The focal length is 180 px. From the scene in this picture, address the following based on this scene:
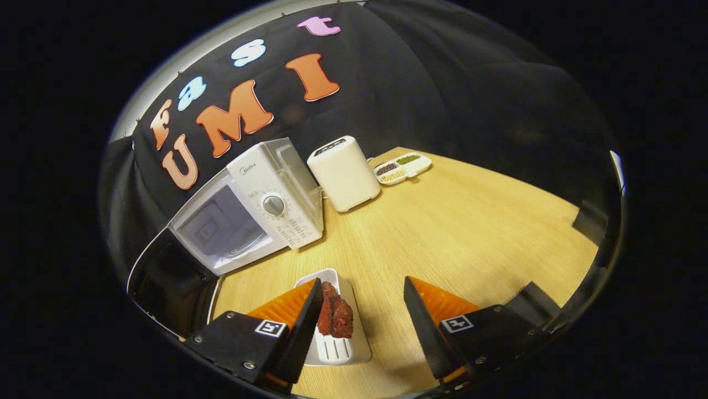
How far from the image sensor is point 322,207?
49.4 centimetres

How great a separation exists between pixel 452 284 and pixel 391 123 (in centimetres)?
73.5

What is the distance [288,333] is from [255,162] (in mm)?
273

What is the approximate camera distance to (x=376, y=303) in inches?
7.18

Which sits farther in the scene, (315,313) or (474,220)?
(474,220)

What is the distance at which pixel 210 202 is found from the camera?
295 mm

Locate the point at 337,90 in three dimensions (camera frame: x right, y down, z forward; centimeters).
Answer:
(-9.2, -54.9, 59.2)

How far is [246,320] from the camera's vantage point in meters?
0.062

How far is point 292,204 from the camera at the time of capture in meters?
0.298

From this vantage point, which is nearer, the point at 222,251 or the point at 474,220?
the point at 474,220

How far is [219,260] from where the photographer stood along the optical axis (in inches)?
15.32

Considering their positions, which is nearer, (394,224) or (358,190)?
(394,224)

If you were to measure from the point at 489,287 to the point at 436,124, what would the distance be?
0.803 m

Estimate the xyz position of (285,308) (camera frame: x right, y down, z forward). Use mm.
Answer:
(-47, 74, 91)

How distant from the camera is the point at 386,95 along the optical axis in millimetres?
626

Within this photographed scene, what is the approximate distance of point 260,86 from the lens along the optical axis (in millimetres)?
505

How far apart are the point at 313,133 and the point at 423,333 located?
2.507 feet

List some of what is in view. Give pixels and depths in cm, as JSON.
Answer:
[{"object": "white microwave", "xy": [276, 194], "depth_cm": 28.1}, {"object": "wooden table", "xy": [470, 233], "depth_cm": 20.8}, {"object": "small white tray", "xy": [358, 333], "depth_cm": 13.9}, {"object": "white boxy appliance", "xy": [344, 173], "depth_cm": 35.3}]
